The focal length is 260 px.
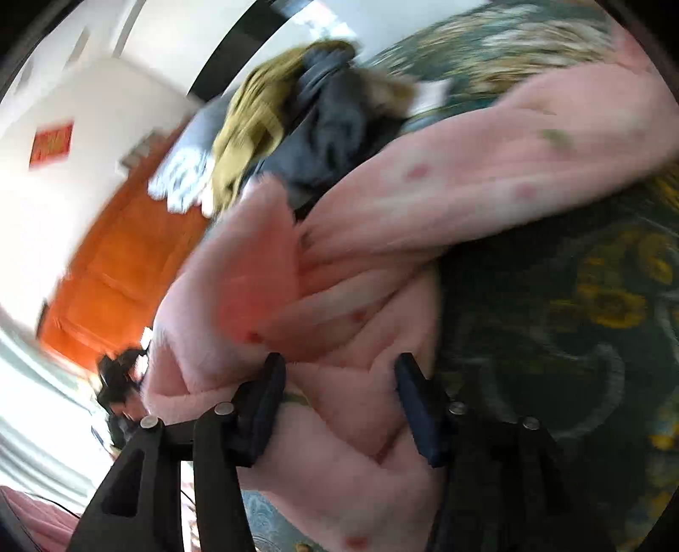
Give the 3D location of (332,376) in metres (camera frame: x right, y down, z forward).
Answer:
(-0.003, 0.037, 0.112)

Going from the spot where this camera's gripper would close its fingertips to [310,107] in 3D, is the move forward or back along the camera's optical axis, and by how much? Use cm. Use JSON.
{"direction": "forward", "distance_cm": 11.4}

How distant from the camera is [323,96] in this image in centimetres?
23.5

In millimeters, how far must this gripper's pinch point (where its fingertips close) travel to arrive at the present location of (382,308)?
36

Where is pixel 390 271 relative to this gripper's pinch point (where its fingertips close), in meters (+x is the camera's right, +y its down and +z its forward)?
(0.027, -0.047, 0.007)

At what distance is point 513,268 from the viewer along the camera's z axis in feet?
0.407

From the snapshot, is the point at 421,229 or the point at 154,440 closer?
the point at 154,440

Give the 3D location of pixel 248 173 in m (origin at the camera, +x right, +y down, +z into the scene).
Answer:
(-0.107, -0.140, 0.275)

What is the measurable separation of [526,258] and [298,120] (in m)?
0.263

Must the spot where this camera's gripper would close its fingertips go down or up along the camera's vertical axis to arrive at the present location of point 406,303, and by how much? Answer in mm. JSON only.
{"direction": "up", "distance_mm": 30}

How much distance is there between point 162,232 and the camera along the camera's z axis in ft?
3.409

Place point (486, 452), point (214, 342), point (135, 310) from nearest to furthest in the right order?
point (486, 452) → point (214, 342) → point (135, 310)

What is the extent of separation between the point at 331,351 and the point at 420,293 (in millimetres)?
57

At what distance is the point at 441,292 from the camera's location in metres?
0.149

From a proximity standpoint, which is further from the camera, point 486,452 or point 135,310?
point 135,310

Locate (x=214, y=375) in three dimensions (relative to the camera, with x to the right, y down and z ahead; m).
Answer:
(-0.051, 0.034, 0.096)

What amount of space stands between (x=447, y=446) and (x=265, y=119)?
313 mm

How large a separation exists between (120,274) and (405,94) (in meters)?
1.197

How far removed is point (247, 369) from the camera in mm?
103

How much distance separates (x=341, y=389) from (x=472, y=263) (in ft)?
0.350

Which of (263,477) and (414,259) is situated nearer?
(263,477)

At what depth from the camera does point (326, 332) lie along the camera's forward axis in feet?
0.422

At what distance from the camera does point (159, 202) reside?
1.038 meters

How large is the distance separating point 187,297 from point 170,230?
4.195 feet

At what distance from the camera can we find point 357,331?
0.433 ft

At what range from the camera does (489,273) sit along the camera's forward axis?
0.439 ft

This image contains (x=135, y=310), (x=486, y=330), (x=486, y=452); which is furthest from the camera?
(x=135, y=310)
